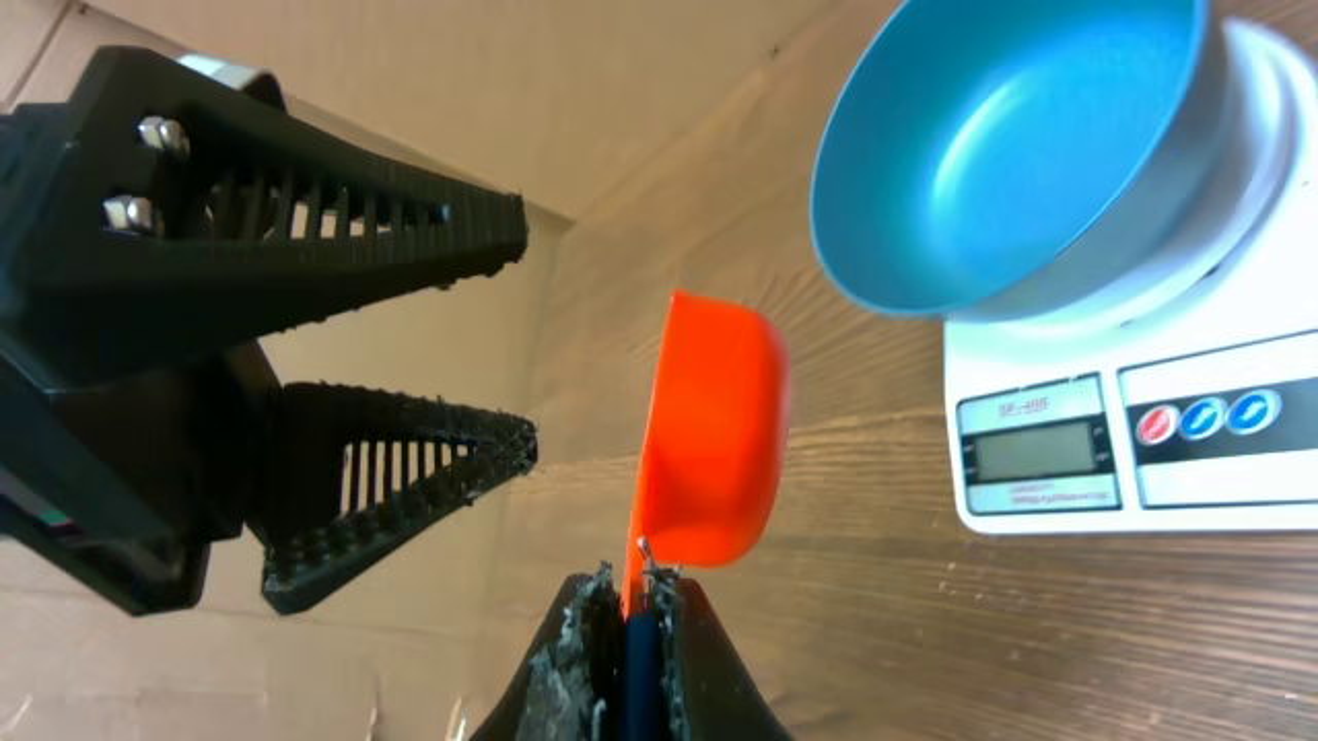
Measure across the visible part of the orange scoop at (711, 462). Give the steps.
True size ≈ 2.7 cm
Edges: (642, 451), (778, 474)
Apparent size = √((778 - 642)² + (474 - 451)²) = 138 px
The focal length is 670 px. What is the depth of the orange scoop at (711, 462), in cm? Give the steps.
Distance from the camera = focal length × true size / apparent size = 670 × 2.7 / 138 = 13.1 cm
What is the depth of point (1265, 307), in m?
0.229
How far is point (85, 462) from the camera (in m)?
0.111
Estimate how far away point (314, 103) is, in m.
0.799
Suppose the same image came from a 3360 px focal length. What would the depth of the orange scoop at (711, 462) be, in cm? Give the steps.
Distance from the camera = focal length × true size / apparent size = 3360 × 2.7 / 138 = 65.7 cm
